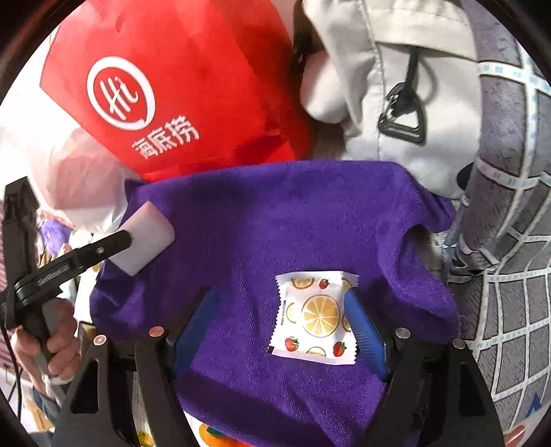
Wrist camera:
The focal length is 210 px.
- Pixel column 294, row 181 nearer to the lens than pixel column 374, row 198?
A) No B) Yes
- A) No
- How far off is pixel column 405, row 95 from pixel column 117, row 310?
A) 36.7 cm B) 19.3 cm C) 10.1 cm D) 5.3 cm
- A) 36.7 cm
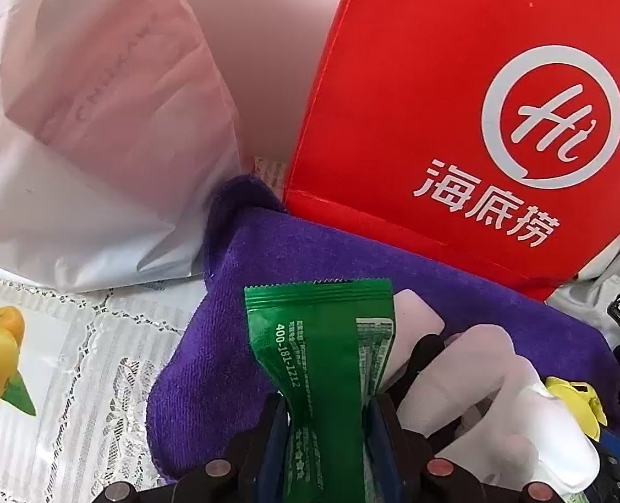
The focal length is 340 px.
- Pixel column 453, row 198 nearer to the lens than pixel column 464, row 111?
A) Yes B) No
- B) No
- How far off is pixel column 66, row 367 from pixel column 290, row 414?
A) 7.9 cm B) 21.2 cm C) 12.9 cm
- C) 12.9 cm
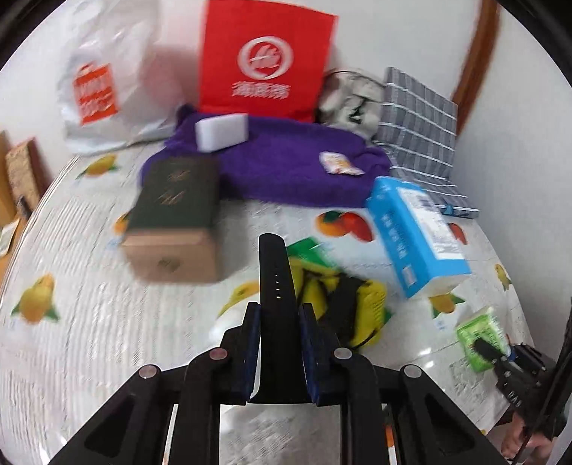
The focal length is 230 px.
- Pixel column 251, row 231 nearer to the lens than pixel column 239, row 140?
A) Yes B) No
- A) Yes
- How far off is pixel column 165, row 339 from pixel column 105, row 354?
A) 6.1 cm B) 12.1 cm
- A) 6.1 cm
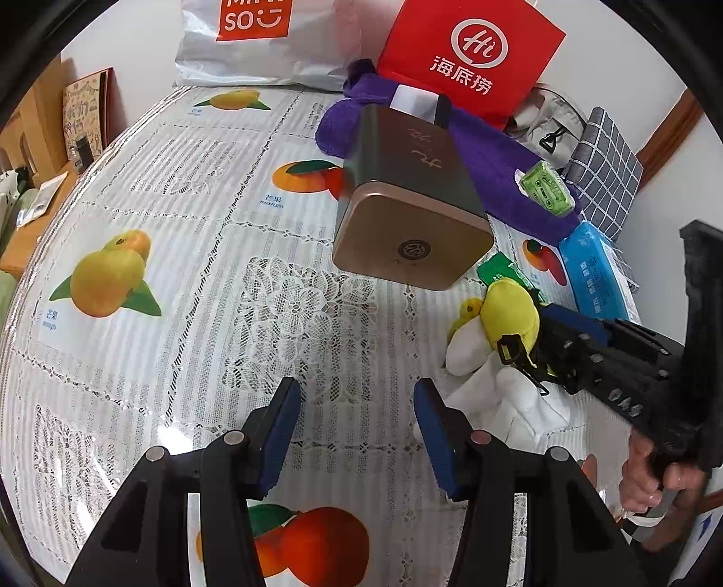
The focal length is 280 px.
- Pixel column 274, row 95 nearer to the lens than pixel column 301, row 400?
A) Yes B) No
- B) No
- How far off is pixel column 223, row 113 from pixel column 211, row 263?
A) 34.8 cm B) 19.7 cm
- B) 19.7 cm
